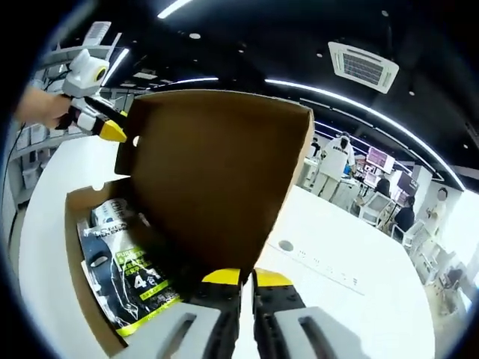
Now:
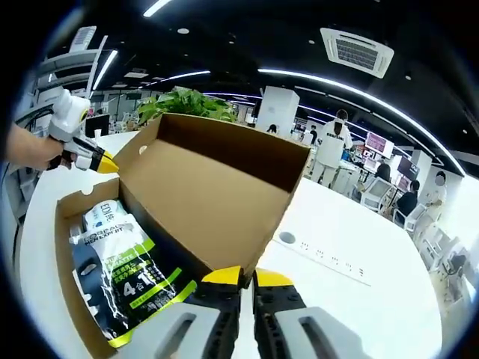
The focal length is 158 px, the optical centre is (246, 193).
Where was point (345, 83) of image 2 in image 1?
[349, 97]
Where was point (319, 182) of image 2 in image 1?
[319, 195]
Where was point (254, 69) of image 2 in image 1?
[262, 80]
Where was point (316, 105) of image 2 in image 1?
[320, 118]
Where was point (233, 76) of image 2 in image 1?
[240, 85]
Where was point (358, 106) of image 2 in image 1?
[361, 120]
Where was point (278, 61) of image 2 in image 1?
[285, 73]
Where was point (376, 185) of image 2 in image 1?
[376, 199]
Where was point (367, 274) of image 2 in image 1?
[361, 283]
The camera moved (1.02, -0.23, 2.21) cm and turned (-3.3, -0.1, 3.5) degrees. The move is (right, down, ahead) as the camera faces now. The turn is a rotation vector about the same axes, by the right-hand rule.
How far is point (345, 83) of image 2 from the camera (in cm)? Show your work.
In image 1: (349, 97)
Lens distortion: too large to triangulate
Depth by eye ~ 250.9 cm
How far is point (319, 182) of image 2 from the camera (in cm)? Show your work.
In image 1: (319, 195)
Lens distortion: too large to triangulate
Depth by eye ~ 260.8 cm
